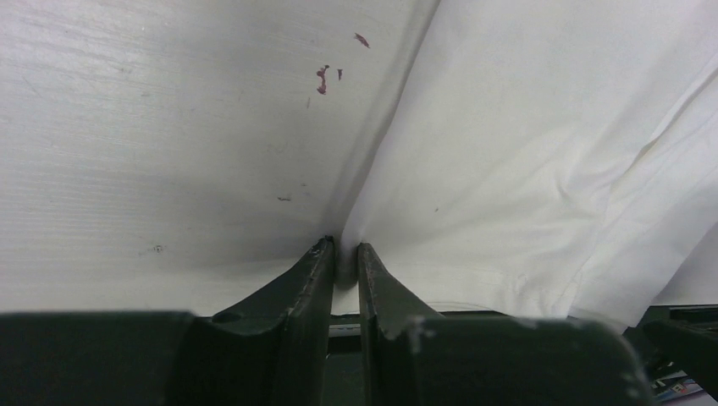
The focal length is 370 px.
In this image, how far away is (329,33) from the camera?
104 millimetres

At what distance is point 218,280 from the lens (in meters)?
0.14

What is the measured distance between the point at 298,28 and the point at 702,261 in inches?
13.02

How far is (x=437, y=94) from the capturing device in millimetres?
125

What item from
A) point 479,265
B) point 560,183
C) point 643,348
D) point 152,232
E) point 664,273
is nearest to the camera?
point 152,232

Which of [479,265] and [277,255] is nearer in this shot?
[277,255]

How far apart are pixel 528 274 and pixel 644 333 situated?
17.4 cm

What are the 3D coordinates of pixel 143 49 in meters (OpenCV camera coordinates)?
(-0.055, -0.041, 0.094)

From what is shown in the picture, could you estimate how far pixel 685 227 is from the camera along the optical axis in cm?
22.3

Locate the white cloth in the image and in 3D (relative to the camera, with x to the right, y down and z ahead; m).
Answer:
(525, 152), at (0.070, -0.023, 0.151)

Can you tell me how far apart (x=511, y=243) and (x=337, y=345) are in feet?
0.34

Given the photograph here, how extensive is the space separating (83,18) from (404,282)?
151 millimetres

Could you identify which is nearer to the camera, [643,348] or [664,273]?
[664,273]

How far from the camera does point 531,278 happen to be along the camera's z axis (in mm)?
206

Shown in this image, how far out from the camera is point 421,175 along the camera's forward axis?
142 millimetres

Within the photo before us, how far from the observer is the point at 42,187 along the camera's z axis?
0.348 ft

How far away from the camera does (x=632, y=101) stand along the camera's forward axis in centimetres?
15.2

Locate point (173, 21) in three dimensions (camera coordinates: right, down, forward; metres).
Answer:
(-0.047, -0.047, 0.092)
